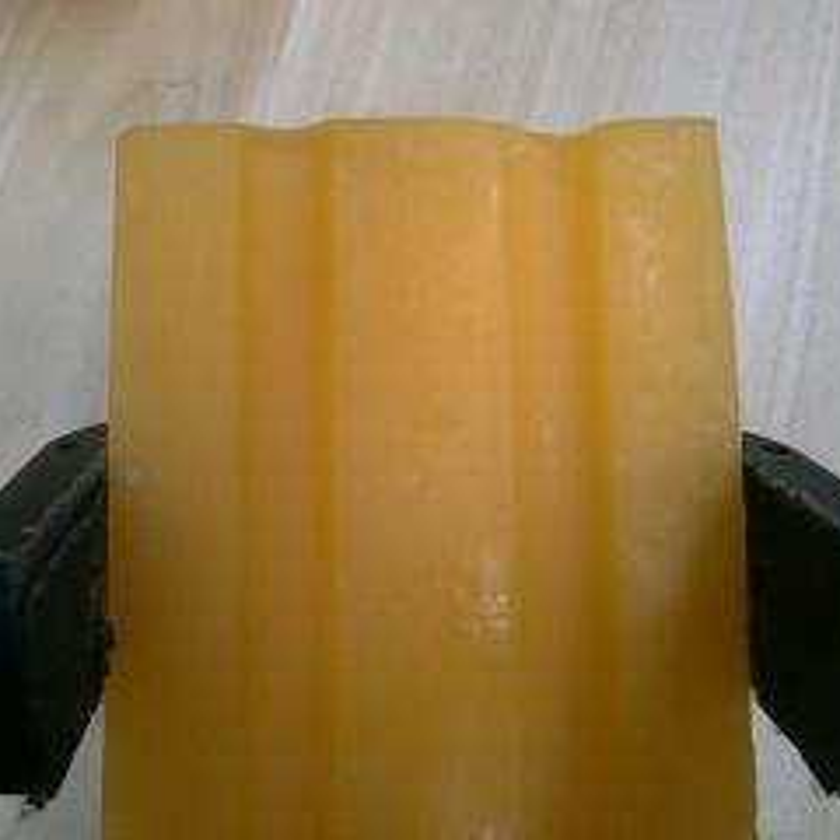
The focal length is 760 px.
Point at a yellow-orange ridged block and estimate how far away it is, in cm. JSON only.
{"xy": [414, 488], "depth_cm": 7.7}
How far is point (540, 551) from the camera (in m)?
0.077
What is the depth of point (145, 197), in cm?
8.2
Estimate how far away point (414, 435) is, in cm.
7.7
